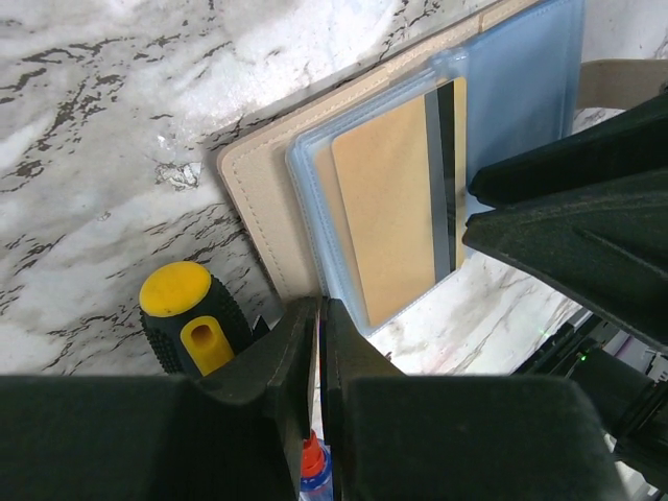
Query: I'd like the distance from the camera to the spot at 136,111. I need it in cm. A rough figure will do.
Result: 9
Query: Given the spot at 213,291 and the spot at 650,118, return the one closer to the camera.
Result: spot at 213,291
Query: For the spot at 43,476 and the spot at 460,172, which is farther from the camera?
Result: spot at 460,172
